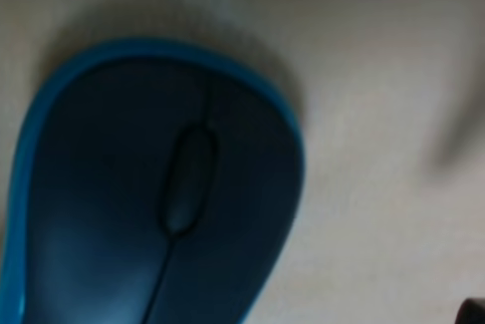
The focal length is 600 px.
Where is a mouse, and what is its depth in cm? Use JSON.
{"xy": [156, 184], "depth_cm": 10.6}
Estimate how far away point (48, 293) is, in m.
0.111
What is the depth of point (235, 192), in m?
0.111
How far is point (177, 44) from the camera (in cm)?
11.2
